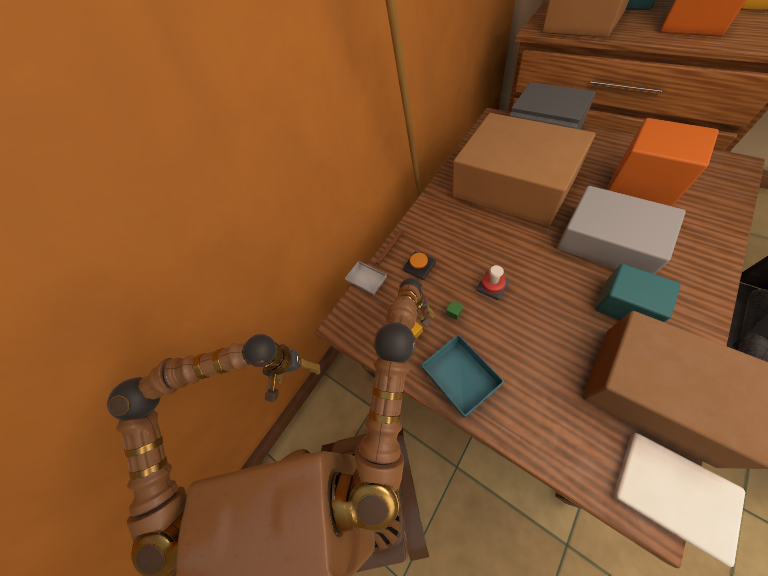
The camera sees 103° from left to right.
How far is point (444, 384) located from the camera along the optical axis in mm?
1099

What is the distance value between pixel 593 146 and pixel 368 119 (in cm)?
115.7

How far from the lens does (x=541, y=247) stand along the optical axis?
4.314 ft

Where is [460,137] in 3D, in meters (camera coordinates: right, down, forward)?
(0.581, -1.143, 2.307)

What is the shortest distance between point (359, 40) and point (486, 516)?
7.085 feet

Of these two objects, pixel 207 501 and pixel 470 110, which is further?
pixel 470 110

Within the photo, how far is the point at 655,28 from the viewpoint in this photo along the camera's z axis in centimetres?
145.8

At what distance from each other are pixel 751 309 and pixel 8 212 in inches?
92.27

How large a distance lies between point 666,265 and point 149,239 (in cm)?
177.8

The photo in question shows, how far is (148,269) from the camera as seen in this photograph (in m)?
0.87

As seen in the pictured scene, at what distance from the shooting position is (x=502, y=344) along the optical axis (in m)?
1.14

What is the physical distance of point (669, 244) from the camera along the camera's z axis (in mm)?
1073

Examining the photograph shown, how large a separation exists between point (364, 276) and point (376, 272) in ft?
0.19

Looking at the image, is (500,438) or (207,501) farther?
(500,438)

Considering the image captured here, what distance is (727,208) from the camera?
1256mm

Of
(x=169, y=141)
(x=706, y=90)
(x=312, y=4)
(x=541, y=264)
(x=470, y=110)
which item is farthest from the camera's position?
(x=470, y=110)

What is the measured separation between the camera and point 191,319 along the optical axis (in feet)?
3.44

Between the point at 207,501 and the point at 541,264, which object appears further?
the point at 541,264

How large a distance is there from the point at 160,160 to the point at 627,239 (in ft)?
4.95

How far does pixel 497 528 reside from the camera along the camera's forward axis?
1454 millimetres

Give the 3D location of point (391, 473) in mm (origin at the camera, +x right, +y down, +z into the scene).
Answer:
(15, 373, 610)

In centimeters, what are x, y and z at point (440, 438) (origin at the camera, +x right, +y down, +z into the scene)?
(31.3, 83.4, 168.4)

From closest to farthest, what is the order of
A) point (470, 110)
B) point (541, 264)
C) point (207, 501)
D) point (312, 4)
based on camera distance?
point (207, 501)
point (312, 4)
point (541, 264)
point (470, 110)
